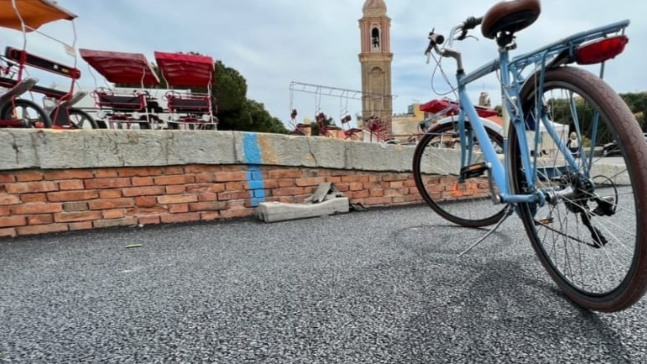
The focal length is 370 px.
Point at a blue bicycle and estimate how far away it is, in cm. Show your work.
Position in the image: (551, 159)
Opposite edges: (470, 19), (632, 304)
Size in the image = √((632 − 470)² + (304 − 19)²) = 328 px
Physical size ≈ 106.5 cm
Depth = focal length × physical size / size in the image = 370 × 106.5 / 328 = 120.1 cm
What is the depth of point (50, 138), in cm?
175.1
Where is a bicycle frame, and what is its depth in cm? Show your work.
Position in the image: (515, 106)
Opposite edges: (494, 201), (541, 47)
Size in the image = √((541 − 494)² + (201 − 47)²) = 161 px
Physical size ≈ 55.3 cm
Depth = focal length × physical size / size in the image = 370 × 55.3 / 161 = 127.1 cm
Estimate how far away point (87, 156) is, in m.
1.797
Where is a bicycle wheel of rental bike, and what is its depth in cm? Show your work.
Position in the image: (602, 195)
Opposite edges: (563, 67), (616, 309)
Size in the image = √((616 − 563)² + (309 − 67)²) = 248 px
Physical size ≈ 74.8 cm
Depth = focal length × physical size / size in the image = 370 × 74.8 / 248 = 111.6 cm
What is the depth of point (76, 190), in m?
1.809
